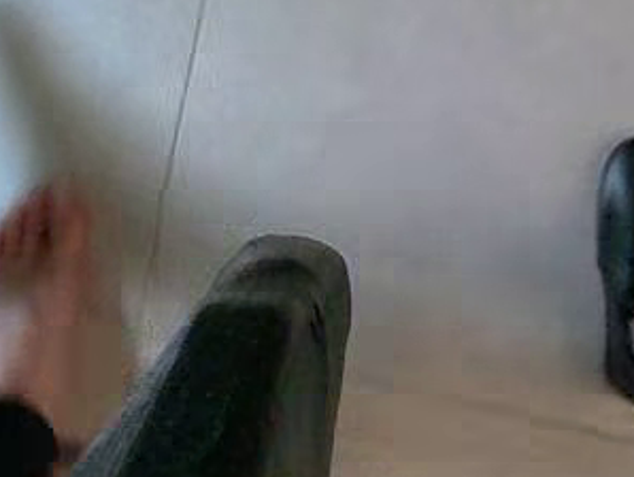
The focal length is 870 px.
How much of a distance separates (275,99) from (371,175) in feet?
0.294

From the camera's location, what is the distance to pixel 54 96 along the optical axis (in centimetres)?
68.8

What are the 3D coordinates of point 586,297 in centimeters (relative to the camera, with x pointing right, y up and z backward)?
(20.0, -4.4, -62.5)

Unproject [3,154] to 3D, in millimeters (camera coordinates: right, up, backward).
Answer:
(-234, 64, -707)

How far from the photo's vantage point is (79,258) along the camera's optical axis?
688 millimetres

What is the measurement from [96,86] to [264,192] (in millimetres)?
148

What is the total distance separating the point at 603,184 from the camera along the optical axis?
0.604m

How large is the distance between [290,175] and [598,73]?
0.238m

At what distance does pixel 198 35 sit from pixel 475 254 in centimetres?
25.8

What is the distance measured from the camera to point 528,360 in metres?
0.640

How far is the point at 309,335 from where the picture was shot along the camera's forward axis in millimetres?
76

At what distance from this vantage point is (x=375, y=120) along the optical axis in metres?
0.635

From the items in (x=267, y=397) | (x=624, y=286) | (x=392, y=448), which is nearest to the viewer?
(x=267, y=397)

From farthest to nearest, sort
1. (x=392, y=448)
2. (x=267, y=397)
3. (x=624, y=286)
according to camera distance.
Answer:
(x=392, y=448)
(x=624, y=286)
(x=267, y=397)

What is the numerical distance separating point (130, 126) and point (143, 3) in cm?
9.1

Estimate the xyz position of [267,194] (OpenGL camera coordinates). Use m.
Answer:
(-0.035, 0.033, -0.661)

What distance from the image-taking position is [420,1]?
0.616 m

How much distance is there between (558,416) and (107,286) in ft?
1.185

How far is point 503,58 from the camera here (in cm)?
60.9

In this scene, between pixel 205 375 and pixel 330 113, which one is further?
pixel 330 113

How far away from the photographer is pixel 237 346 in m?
0.071
